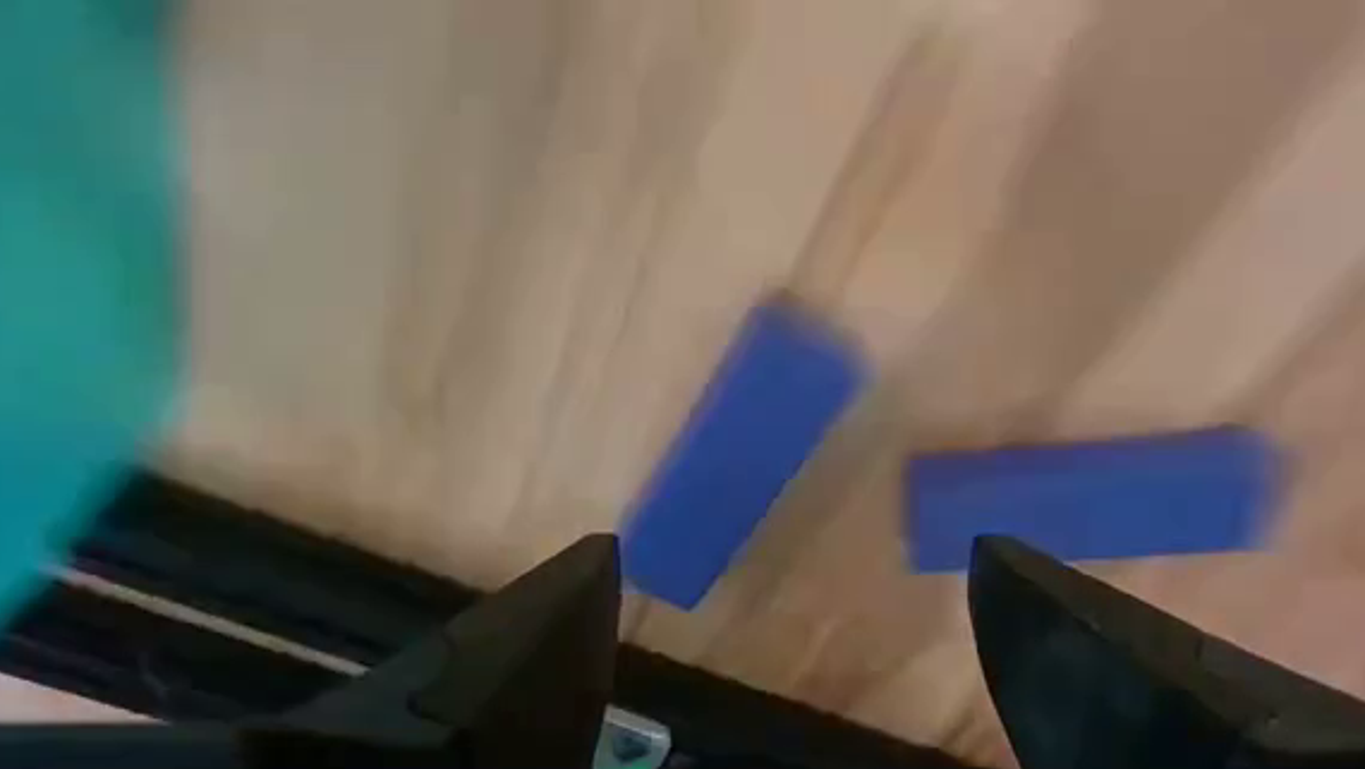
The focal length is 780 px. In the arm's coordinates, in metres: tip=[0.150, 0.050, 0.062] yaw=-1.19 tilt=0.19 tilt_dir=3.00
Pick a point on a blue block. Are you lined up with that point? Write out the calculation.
Blue block: at (784, 386)
Where the gripper would land: (810, 383)
Offset right in the image ~ -0.006 m
Offset up in the image ~ -0.001 m
Image right, in the arm's axes = (cos(yaw), sin(yaw)) = (cos(-1.19), sin(-1.19)) = (0.372, -0.928)
Image up, in the arm's axes = (-sin(yaw), cos(yaw)) = (0.928, 0.372)
Move = offset right * image right + offset up * image up = -0.006 * (0.372, -0.928) + (-0.001) * (0.928, 0.372) = (-0.003, 0.005) m
Target = tip + move = (0.150, 0.050) + (-0.003, 0.005) = (0.147, 0.055) m
Length of the move = sqrt((-0.003)**2 + 0.005**2) = 0.006 m
Lined up (within 0.02 m)? 0.006 < 0.02, so yes
